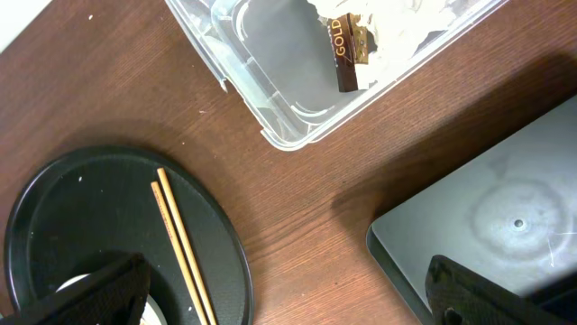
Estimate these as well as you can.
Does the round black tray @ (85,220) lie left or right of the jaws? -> Left
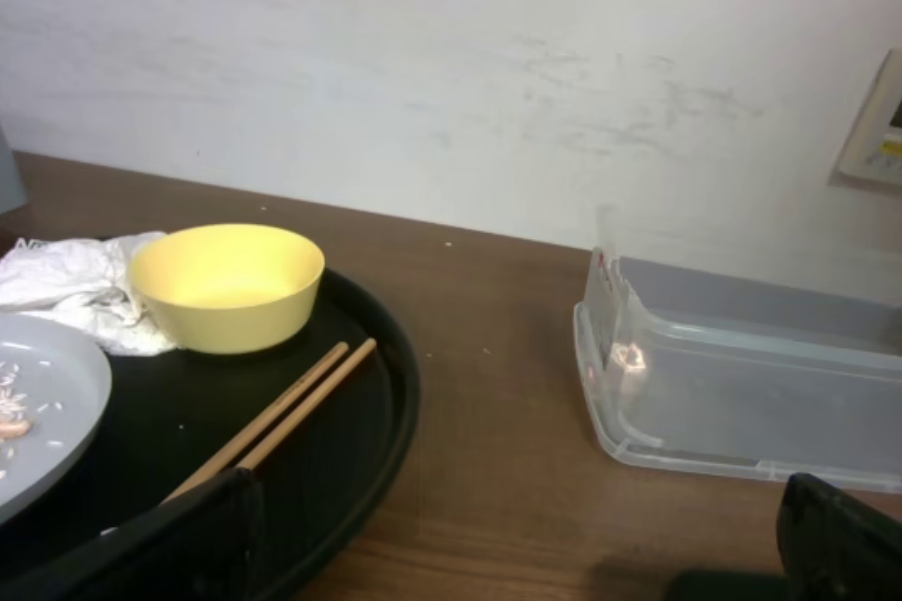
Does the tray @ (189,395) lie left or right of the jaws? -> Left
